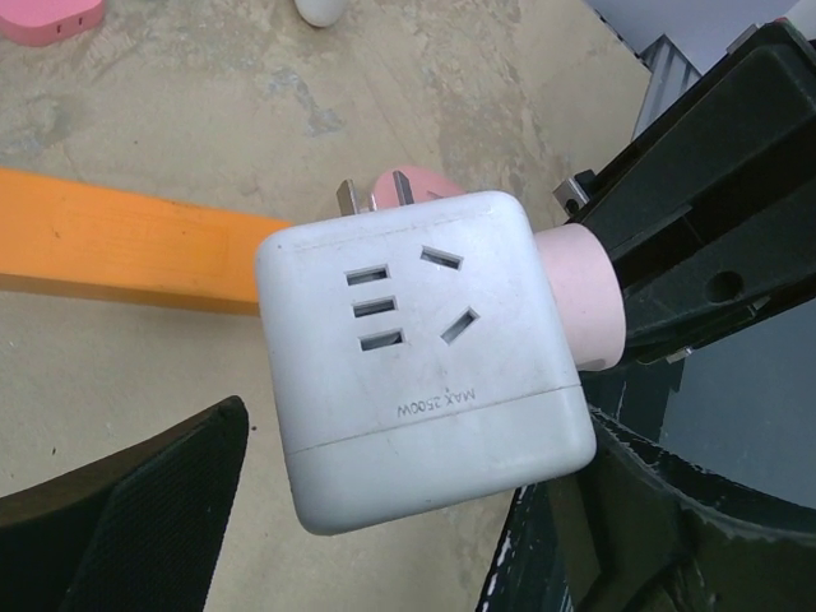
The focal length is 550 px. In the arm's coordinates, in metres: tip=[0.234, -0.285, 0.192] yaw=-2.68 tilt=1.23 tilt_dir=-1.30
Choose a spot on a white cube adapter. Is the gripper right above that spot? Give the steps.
White cube adapter: pixel (434, 415)
Going straight down, the gripper lands at: (256, 453)
Gap right in the image ≈ -0.017 m (measured in the arm's xy plane; from this camera angle, the point appears right of the landing spot)
Gap up in the image ≈ -0.013 m (measured in the arm's xy plane; from this camera angle, the point appears above the landing spot)
Image right, in the arm's axes = (cos(yaw), sin(yaw)) = (cos(-2.68), sin(-2.68)) = (-0.895, -0.445)
Image up, in the arm's axes = (-sin(yaw), cos(yaw)) = (0.445, -0.895)
Move = gap right · image right + gap up · image up = -0.017 · (-0.895, -0.445) + (-0.013) · (0.445, -0.895) = (0.009, 0.019) m
Goal = tip + move = (0.234, -0.285) + (0.009, 0.019) = (0.243, -0.266) m
Length of the move = √(0.009² + 0.019²) = 0.021 m
Lined up (within 0.02 m)? 0.021 ≥ 0.02, so no
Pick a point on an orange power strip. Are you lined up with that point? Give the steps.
Orange power strip: pixel (40, 235)
Going straight down, the gripper lands at: (256, 453)
Gap right in the image ≈ -0.113 m
Gap up in the image ≈ 0.087 m
Image right, in the arm's axes = (cos(yaw), sin(yaw)) = (cos(-2.68), sin(-2.68)) = (-0.895, -0.445)
Image up, in the arm's axes = (-sin(yaw), cos(yaw)) = (0.445, -0.895)
Move = gap right · image right + gap up · image up = -0.113 · (-0.895, -0.445) + 0.087 · (0.445, -0.895) = (0.140, -0.028) m
Goal = tip + move = (0.234, -0.285) + (0.140, -0.028) = (0.374, -0.313) m
Length of the move = √(0.140² + (-0.028)²) = 0.143 m
Lined up (within 0.02 m)? 0.143 ≥ 0.02, so no
